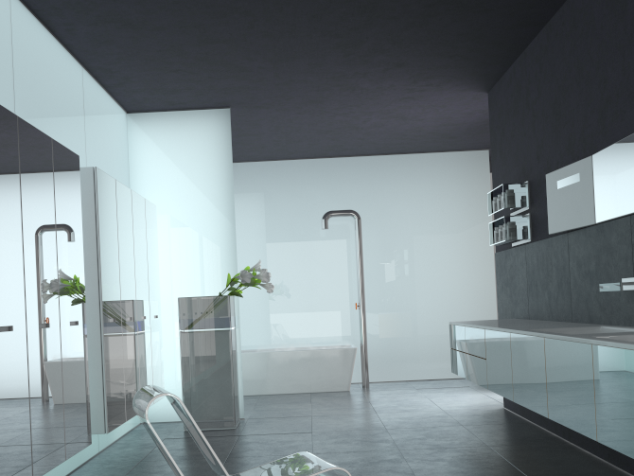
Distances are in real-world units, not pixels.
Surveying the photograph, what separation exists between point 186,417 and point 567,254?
3.90m

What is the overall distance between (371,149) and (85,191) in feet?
24.2

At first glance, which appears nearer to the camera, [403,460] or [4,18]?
[4,18]

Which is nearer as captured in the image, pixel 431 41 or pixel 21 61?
pixel 21 61

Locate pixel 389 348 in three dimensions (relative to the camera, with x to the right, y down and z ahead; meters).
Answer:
(1.20, 1.84, 13.87)

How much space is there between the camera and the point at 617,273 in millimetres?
6182

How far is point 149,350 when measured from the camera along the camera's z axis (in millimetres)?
8736

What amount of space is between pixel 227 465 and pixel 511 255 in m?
4.07

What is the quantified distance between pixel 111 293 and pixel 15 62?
2.06 metres

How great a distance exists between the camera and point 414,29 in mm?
7775

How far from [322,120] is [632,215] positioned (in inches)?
236

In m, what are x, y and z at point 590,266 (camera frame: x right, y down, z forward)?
(2.18, 0.23, 6.75)

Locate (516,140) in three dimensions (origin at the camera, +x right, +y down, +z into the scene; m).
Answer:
(2.11, -1.03, 9.05)

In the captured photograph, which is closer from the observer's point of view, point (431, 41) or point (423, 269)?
point (431, 41)

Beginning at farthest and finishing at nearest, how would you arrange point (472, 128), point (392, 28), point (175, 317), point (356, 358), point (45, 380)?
1. point (356, 358)
2. point (472, 128)
3. point (175, 317)
4. point (392, 28)
5. point (45, 380)

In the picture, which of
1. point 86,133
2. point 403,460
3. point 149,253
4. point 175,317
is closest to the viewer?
point 403,460

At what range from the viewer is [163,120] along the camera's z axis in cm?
1026

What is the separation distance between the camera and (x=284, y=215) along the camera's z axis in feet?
46.0

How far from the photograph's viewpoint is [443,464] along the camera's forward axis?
6746 mm

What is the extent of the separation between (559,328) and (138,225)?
4379 mm

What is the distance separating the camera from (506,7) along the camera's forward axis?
731 cm

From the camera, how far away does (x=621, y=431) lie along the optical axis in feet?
13.8

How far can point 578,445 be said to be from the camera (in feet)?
23.8
